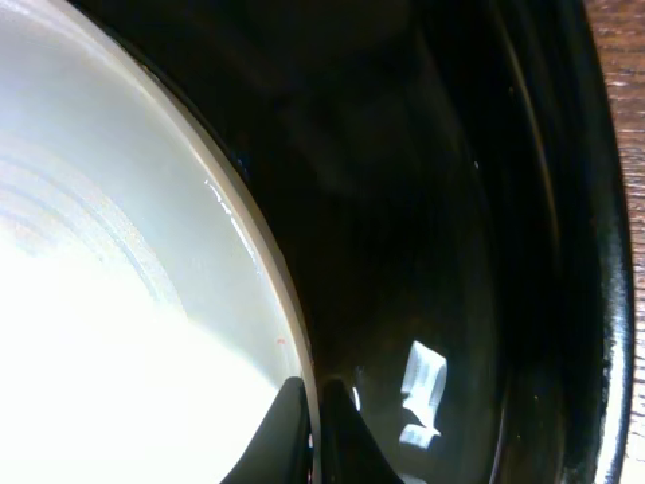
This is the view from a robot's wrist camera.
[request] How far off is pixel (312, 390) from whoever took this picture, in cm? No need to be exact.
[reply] 9 centimeters
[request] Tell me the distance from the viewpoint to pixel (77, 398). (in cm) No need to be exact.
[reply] 12 centimeters
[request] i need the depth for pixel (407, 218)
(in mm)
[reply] 83 millimeters
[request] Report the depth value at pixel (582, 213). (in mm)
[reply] 75 millimeters
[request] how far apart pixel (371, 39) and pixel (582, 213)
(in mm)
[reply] 47 millimeters
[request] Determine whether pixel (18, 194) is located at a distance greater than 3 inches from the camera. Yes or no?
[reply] yes
